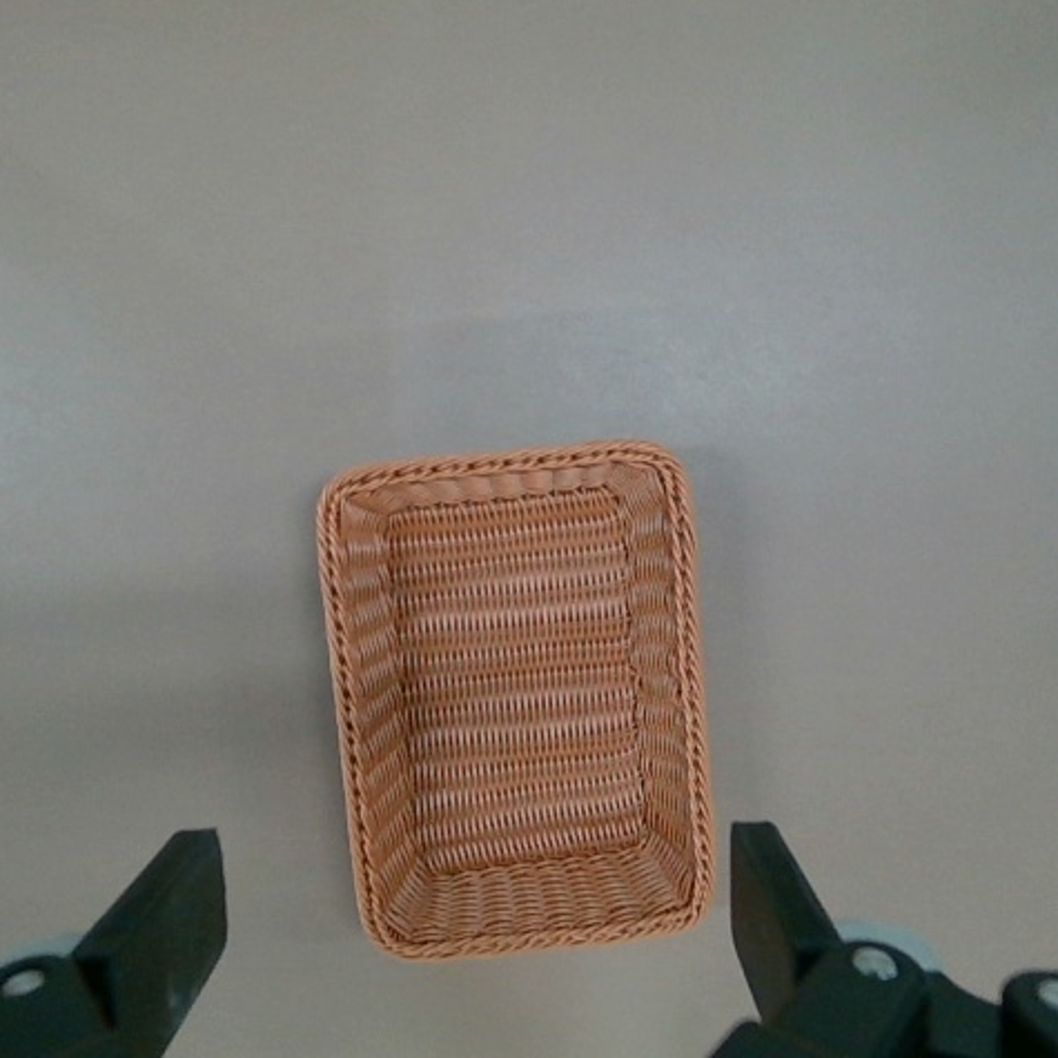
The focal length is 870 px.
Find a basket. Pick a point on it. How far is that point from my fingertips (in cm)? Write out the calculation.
Where the fingertips would meet: pixel (478, 840), depth ~ 16.4 cm
Basket: pixel (513, 595), depth ~ 62.4 cm
Forward = object depth - fingertip depth = 62.4 - 16.4 = 46.0 cm
Right of the fingertips ~ -0.5 cm
Down from the fingertips ~ -1.0 cm
Straight-line distance = sqrt(forward**2 + right**2 + down**2) = sqrt(46.0**2 + (-0.5)**2 + (-1.0)**2) = 46.0 cm
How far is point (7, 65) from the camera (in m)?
0.593
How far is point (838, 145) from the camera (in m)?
0.603
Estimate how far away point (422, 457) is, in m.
0.565
